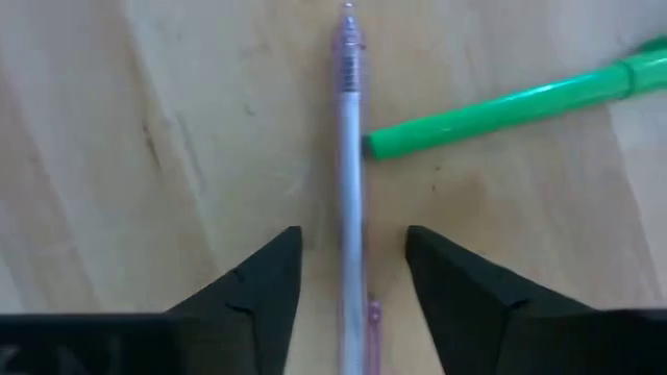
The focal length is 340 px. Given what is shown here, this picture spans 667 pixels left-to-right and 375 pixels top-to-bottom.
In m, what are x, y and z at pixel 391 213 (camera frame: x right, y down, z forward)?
(0.016, 0.007, 0.091)

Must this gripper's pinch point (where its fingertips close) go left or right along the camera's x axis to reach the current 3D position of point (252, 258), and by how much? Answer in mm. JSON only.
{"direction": "left", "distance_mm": 29}

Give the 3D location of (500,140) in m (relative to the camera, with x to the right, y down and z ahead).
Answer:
(0.045, -0.013, 0.091)

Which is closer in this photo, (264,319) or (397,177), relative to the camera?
(264,319)

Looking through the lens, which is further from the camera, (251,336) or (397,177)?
(397,177)

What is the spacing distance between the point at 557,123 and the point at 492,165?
21mm

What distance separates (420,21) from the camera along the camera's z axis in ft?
0.284

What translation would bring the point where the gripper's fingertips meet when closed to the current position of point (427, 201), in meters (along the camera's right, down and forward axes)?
(0.015, -0.015, -0.019)

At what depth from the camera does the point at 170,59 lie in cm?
8.7

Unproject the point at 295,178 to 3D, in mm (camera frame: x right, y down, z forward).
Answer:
(-10, -3, 91)

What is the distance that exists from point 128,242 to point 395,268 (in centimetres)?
7.5

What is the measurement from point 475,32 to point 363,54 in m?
0.030

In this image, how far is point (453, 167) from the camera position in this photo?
0.088 metres

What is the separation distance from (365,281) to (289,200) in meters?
0.030

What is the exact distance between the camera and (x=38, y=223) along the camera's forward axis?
0.310 ft

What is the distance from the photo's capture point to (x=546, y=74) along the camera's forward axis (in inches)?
3.45

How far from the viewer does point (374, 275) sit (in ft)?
0.307

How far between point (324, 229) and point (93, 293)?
69 millimetres

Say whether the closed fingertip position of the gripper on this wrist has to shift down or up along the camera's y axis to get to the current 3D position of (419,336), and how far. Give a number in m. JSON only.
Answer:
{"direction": "down", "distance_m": 0.024}

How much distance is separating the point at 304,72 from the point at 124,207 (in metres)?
0.062

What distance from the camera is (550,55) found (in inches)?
3.42

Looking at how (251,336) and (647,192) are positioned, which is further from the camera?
(647,192)

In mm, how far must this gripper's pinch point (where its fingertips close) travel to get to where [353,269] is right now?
21

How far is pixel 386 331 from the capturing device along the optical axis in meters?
0.096

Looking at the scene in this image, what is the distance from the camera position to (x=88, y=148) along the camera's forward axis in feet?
0.298
